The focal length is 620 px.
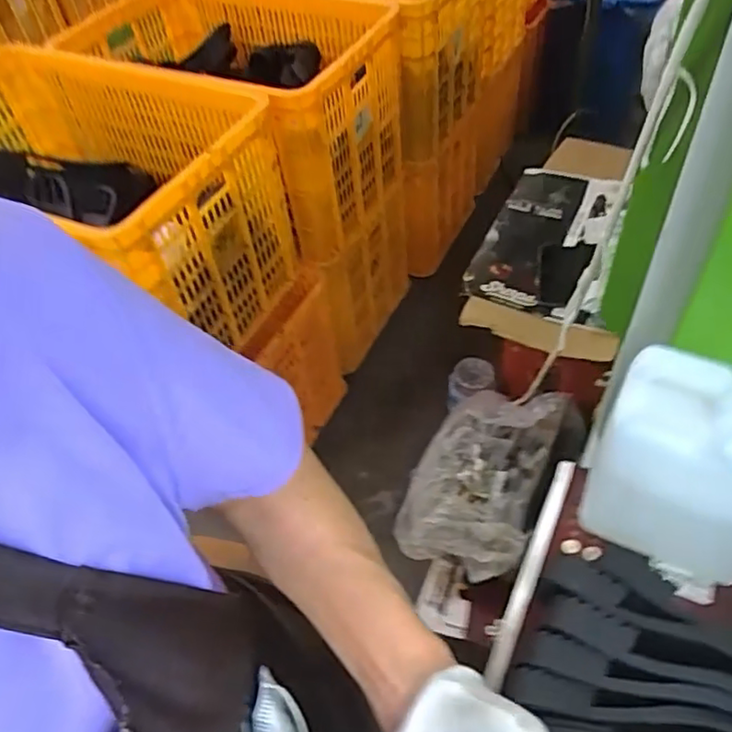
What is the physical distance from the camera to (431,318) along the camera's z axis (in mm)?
1942

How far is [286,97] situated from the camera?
116.1cm

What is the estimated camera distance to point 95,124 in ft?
4.583

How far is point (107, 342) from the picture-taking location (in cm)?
24.3

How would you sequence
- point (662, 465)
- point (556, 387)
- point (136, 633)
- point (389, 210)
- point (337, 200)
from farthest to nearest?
point (389, 210) > point (337, 200) > point (556, 387) > point (662, 465) > point (136, 633)

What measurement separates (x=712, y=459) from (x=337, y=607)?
0.246 metres

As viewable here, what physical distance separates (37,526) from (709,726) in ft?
1.221

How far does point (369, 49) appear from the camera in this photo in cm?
127.4

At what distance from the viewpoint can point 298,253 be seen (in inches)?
54.74

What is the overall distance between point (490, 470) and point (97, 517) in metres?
1.058

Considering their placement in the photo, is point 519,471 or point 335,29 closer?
point 519,471

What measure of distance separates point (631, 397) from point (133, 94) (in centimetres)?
125.6

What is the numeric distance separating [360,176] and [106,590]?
132.5cm

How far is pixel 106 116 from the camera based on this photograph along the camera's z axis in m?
1.371

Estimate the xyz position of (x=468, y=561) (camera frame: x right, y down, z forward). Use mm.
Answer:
(189, 360, 1122)

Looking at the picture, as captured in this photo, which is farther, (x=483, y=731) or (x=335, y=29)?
(x=335, y=29)

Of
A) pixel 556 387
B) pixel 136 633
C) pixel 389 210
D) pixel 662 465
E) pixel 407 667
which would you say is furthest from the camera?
pixel 389 210

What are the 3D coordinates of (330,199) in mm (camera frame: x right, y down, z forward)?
(-76, -360, 1368)

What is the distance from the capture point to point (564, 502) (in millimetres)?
535

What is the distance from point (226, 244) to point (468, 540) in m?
0.687

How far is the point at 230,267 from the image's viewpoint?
1.167 m

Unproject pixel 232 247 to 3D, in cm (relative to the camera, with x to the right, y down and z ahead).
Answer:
(-24.1, -21.4, 115.2)

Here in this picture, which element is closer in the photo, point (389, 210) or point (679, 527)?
point (679, 527)
